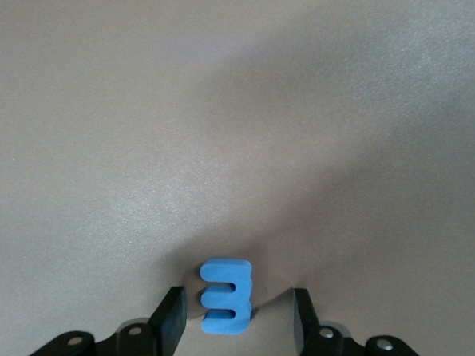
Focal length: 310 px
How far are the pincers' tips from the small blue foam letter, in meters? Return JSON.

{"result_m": 0.019}

